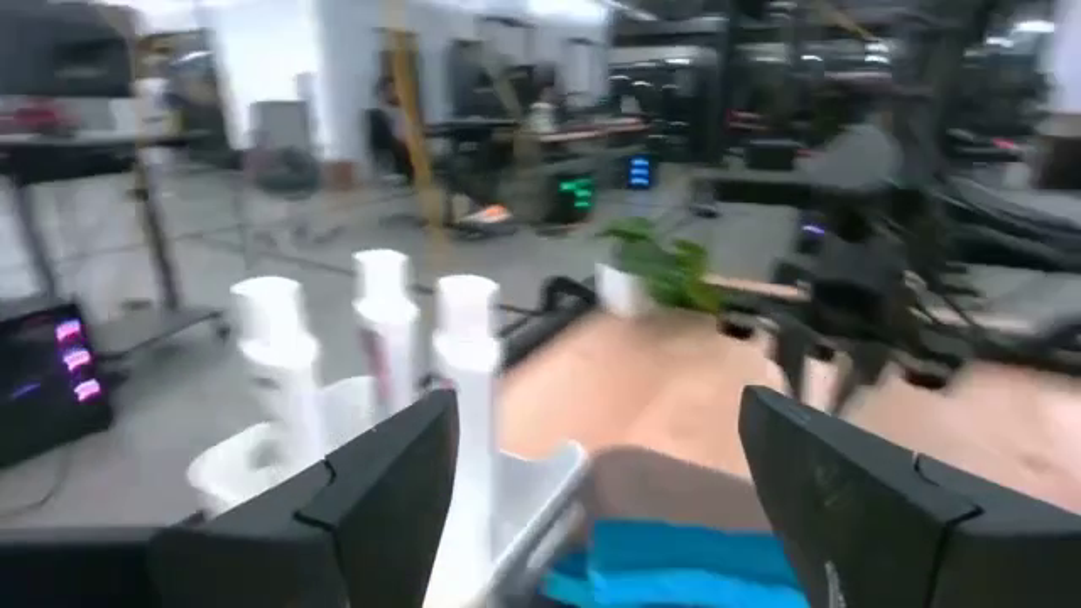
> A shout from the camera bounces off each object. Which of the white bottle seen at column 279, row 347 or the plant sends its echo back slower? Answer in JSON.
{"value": "the plant"}
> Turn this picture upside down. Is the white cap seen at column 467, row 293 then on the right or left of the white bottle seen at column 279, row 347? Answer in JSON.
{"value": "left"}
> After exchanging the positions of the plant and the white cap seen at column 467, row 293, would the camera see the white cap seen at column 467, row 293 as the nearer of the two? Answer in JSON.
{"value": "no"}
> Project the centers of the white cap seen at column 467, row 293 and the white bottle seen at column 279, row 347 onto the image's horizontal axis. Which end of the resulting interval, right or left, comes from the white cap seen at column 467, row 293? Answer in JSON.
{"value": "right"}
